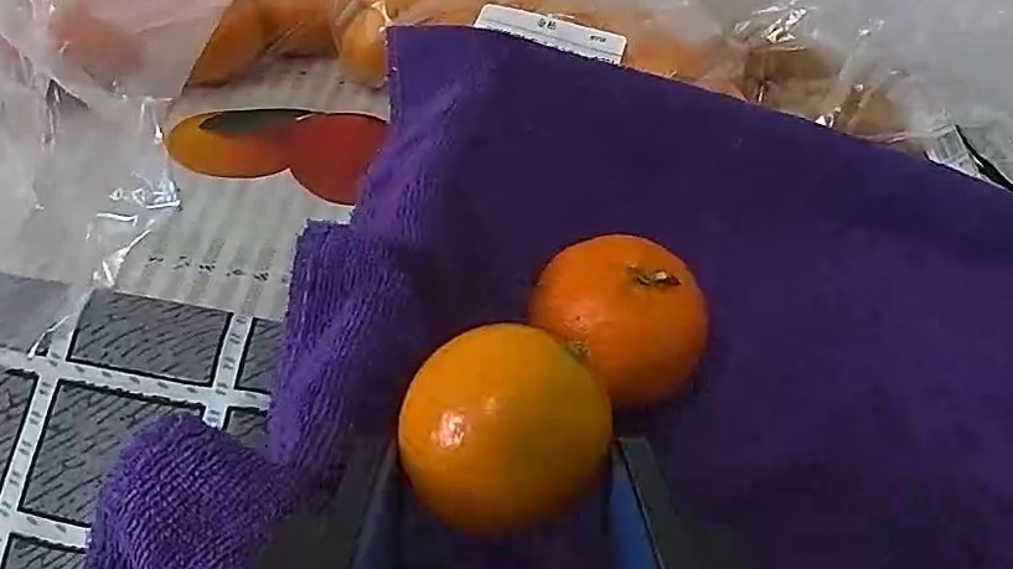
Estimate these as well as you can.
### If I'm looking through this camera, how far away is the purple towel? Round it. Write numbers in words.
Twenty-two centimetres

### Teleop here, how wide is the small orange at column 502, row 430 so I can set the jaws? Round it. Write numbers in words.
Three centimetres

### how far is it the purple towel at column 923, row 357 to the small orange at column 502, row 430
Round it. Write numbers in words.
Seventeen centimetres

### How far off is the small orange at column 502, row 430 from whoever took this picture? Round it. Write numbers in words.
Eleven centimetres

